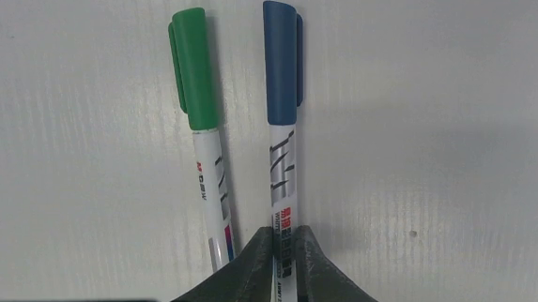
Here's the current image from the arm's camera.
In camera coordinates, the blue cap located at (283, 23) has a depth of 12.2 cm.
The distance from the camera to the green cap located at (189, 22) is 12.3 cm.
